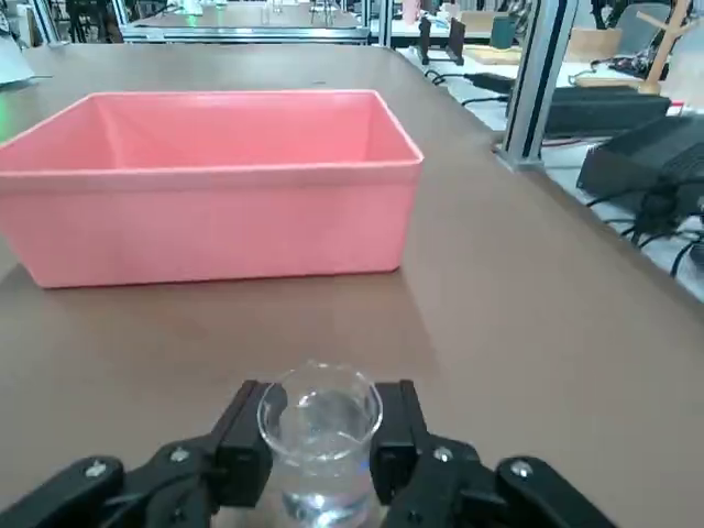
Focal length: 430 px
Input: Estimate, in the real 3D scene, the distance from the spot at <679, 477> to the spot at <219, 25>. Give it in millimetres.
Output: 2445 millimetres.
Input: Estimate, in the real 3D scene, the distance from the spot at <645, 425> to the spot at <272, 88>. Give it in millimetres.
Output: 936 millimetres.
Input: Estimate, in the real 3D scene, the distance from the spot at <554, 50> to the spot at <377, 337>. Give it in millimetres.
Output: 449 millimetres.
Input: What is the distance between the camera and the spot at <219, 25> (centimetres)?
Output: 209.9 centimetres.
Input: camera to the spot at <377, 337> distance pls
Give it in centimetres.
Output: 30.5 centimetres.
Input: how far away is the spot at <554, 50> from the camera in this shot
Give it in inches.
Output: 20.5 inches.
